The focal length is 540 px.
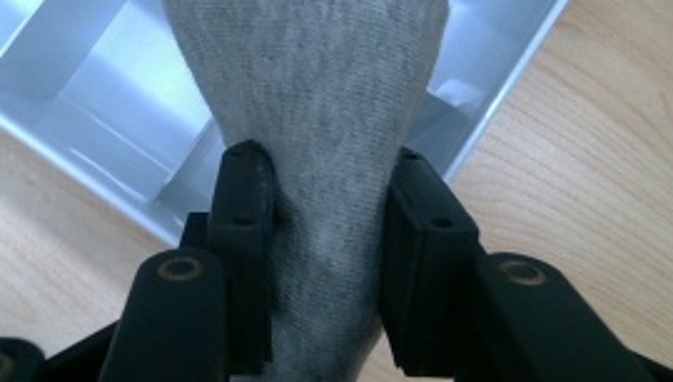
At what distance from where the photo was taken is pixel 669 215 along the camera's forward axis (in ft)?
0.833

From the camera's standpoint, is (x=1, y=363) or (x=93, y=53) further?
(x=93, y=53)

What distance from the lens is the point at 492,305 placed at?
69 millimetres

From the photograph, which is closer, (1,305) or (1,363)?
(1,363)

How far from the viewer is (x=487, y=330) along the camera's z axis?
7.0 cm

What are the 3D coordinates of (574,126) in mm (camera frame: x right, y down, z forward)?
(101, -28, 244)

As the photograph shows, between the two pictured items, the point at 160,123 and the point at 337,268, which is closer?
the point at 337,268

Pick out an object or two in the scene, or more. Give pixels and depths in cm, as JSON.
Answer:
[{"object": "folded grey sock", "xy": [312, 93], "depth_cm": 8.0}]

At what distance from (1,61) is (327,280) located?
0.419ft

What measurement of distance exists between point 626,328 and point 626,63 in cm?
11.4

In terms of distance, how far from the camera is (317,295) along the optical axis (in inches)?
3.45

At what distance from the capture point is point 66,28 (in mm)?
173

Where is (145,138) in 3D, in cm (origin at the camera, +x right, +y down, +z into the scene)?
(-7.5, -2.1, 20.5)

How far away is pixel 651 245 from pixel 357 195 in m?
0.214

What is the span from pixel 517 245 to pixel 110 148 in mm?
170

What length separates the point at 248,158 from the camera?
0.088 metres

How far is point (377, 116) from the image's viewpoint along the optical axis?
82mm

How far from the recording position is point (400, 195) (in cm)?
8.6
